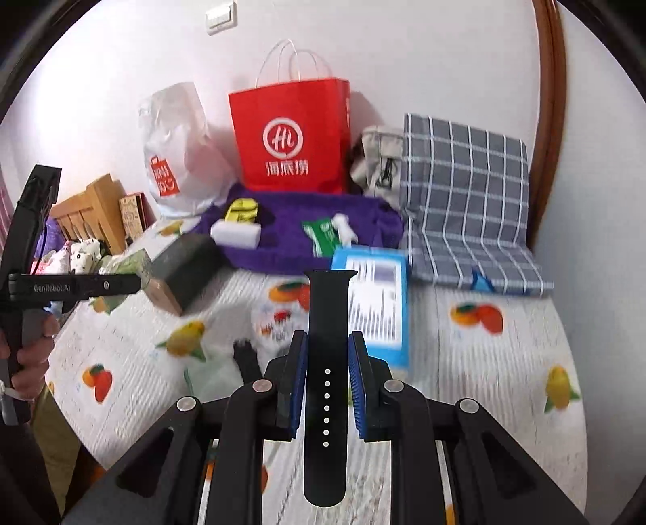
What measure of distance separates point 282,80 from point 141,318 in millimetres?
575

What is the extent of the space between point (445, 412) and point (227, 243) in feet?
1.274

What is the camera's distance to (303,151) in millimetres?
447

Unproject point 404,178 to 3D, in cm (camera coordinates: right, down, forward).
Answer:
(12.8, -16.1, 37.9)

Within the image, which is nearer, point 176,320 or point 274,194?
point 176,320

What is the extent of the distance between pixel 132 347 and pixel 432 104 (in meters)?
0.728

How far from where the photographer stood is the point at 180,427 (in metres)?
0.050

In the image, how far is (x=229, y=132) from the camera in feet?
1.813

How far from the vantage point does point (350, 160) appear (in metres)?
0.498

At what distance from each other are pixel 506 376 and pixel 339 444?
24.3 centimetres

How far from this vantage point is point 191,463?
43 mm

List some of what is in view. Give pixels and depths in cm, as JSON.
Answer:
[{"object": "black strap", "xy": [327, 364], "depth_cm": 10.9}]

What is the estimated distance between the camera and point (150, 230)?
517 mm

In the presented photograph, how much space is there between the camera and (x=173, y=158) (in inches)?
16.01

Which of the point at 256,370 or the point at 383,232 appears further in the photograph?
the point at 383,232

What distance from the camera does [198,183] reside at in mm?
466

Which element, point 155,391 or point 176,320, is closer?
point 155,391

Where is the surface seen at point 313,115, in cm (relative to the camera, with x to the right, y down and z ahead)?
(-2.7, -29.6, 39.6)
